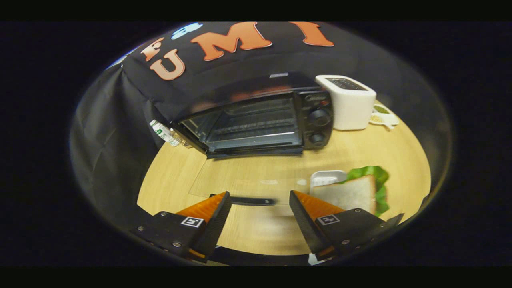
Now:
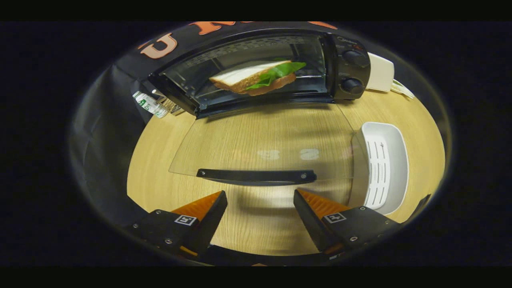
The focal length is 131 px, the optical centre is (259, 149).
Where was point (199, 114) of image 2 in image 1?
[209, 155]
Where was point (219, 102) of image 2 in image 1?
[223, 147]
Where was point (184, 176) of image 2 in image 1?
[197, 196]
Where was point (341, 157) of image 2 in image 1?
[303, 190]
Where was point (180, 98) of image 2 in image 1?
[195, 142]
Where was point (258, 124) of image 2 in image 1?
[250, 165]
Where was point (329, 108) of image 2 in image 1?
[301, 156]
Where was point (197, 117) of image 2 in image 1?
[208, 157]
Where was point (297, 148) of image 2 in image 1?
[274, 184]
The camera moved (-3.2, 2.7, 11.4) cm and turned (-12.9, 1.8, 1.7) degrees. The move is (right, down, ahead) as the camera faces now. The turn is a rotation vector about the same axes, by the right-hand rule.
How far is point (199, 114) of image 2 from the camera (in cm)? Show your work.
Same point in image 1: (209, 155)
Lens distortion: too large to triangulate
Estimated depth ≈ 28.5 cm
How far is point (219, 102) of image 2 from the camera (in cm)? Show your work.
Same point in image 1: (223, 147)
Lens distortion: too large to triangulate
Estimated depth ≈ 26.9 cm
